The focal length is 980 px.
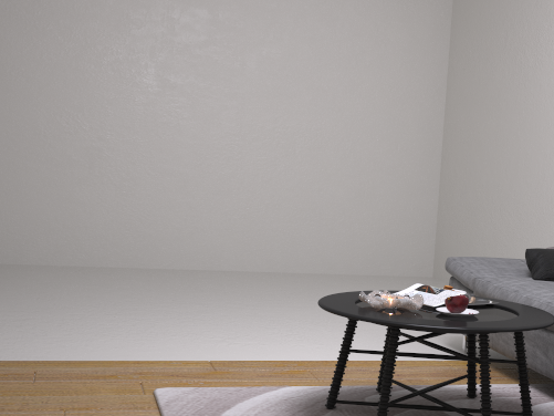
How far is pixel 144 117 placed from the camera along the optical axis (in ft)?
27.3

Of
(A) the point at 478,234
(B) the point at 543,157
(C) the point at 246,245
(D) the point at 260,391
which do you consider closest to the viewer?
(D) the point at 260,391

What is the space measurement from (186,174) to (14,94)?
147 centimetres

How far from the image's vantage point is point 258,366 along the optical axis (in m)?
4.71

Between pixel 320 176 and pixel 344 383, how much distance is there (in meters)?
4.34

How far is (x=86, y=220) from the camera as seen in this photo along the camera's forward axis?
8.29 metres

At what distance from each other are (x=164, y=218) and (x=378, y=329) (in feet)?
9.68

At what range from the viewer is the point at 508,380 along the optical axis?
4638mm

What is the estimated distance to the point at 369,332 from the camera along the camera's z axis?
585 centimetres

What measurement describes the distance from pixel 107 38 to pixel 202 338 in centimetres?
361

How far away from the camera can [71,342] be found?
203 inches

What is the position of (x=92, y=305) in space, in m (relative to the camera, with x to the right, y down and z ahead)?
(-1.12, 0.60, 6.33)

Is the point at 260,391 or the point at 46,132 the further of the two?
the point at 46,132

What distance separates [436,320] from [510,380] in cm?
130

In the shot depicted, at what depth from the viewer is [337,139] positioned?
28.4 ft

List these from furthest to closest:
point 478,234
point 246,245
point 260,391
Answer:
1. point 246,245
2. point 478,234
3. point 260,391

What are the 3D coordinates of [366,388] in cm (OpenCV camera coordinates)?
(39, 79, 429)

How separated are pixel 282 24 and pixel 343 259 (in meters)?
2.12

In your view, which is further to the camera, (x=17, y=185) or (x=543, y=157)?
(x=17, y=185)

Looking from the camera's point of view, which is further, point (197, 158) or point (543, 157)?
point (197, 158)

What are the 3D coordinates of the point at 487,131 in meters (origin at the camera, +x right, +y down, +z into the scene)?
(1.71, -0.63, 7.85)

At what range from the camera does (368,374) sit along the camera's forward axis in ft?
15.2

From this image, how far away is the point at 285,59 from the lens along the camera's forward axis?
27.9ft
